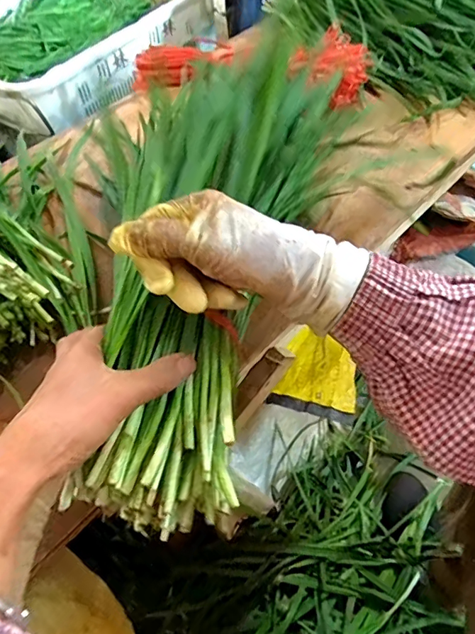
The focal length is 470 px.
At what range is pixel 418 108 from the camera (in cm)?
59.2

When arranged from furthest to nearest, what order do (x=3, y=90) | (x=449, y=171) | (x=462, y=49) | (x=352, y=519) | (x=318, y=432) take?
(x=3, y=90) > (x=318, y=432) > (x=352, y=519) > (x=462, y=49) > (x=449, y=171)

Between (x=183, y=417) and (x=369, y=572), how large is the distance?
0.480 meters

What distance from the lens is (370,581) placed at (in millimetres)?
612

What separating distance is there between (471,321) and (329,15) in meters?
0.598

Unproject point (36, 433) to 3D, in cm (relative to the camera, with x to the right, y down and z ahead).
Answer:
(-9.8, 5.7, 23.2)

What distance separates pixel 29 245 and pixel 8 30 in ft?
3.143

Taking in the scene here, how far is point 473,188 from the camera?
82.5 cm

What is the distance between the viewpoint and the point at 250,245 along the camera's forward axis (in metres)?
0.255

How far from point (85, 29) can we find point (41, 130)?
15.87 inches

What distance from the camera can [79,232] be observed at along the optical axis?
0.513 meters

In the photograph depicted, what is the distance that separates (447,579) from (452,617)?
0.039m

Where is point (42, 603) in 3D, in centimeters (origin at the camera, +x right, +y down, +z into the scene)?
(-15.4, 22.6, 37.2)

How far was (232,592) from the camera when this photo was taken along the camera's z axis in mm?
621

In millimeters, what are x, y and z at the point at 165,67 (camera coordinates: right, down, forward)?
(-102, -355, 672)

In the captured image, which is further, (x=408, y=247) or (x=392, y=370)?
(x=408, y=247)

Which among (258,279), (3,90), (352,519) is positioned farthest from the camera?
(3,90)

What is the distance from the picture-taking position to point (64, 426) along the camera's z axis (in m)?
0.237

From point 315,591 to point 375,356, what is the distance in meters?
0.469

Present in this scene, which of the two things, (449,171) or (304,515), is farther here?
(304,515)

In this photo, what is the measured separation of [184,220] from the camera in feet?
0.854

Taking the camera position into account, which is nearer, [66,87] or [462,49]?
[462,49]

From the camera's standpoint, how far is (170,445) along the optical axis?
0.282 meters
